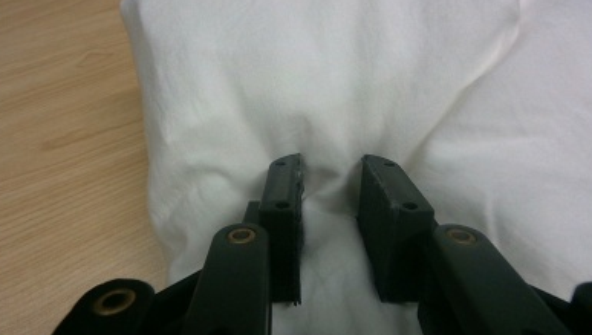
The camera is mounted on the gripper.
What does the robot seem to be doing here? It seems to be gripping or handling a piece of soft material lying on a surface.
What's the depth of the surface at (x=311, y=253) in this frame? About 10.5 centimetres.
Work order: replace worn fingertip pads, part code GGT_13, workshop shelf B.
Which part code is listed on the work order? The part code listed is GGT_13.
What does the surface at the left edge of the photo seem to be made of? It seems to be made of wood, or something with a wood-grain finish.
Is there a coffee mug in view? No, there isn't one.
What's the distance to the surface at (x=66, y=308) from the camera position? I'd estimate 12.8 centimetres.
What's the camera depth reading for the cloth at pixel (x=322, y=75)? Roughly 11.8 centimetres.
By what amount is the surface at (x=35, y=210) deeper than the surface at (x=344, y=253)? Around 4.9 centimetres deeper.
